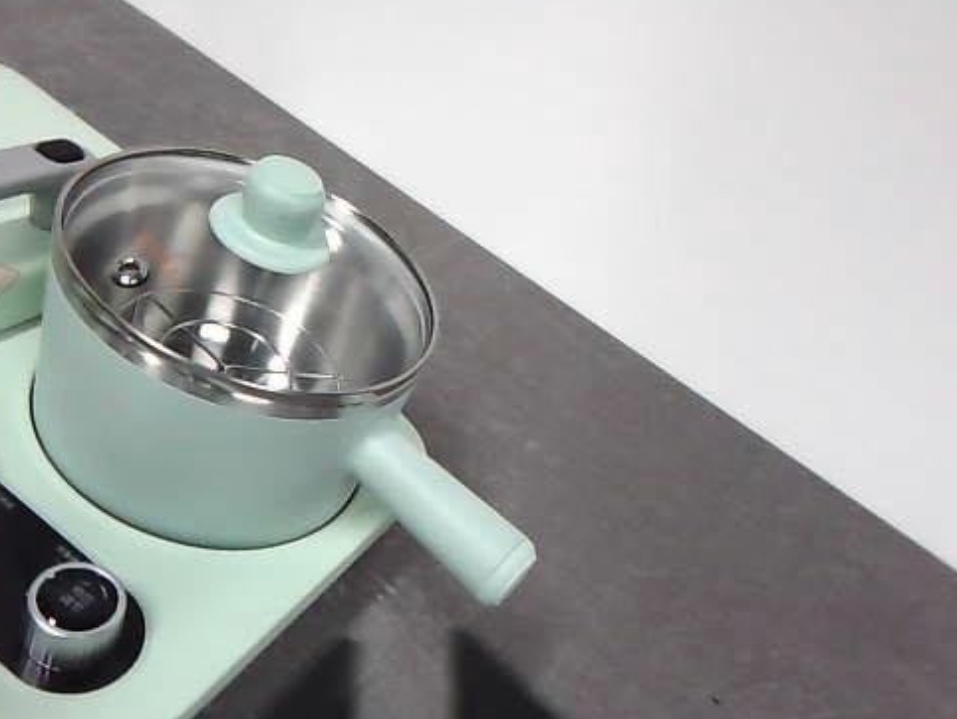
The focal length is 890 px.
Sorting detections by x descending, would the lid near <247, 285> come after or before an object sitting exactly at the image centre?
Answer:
after
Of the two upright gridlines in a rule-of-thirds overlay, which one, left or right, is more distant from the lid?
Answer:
right
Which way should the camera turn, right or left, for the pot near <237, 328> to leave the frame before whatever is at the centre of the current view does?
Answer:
right
